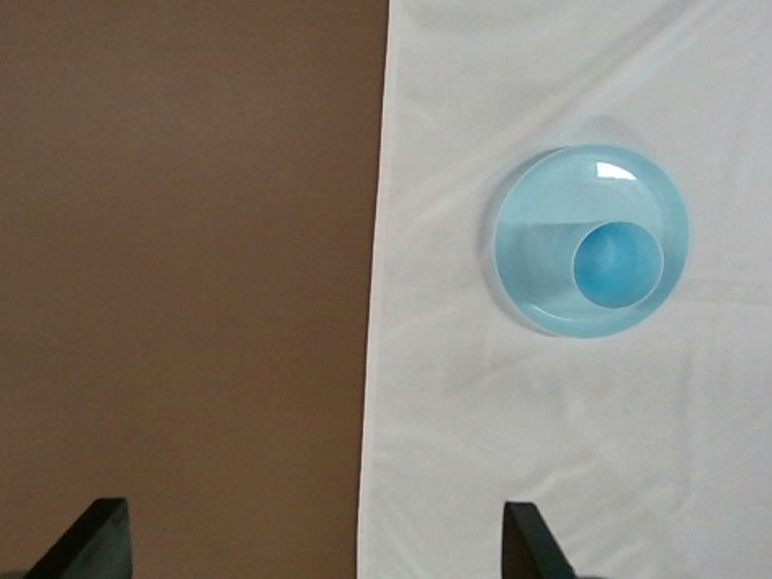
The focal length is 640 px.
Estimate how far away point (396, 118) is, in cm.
59.3
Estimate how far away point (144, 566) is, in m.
0.689
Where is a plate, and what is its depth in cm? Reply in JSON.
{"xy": [596, 184], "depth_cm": 59.7}
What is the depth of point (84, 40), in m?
0.588
